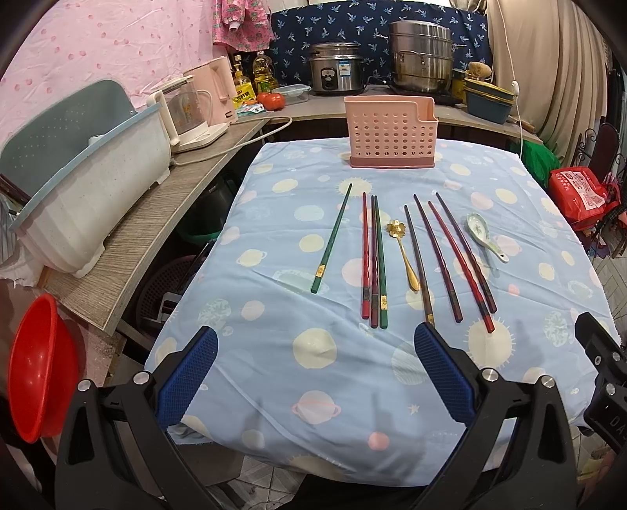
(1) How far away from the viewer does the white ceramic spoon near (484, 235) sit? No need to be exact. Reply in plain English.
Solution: About 297 mm from the camera.
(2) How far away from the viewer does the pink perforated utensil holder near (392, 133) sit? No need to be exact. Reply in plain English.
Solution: Close to 406 mm.
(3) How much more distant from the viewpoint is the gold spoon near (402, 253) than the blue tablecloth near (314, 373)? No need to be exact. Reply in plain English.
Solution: About 87 mm further away.
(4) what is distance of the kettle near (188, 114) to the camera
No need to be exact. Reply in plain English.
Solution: I'd say 522 mm.
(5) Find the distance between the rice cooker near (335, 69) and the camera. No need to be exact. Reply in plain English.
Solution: Looks like 789 mm.
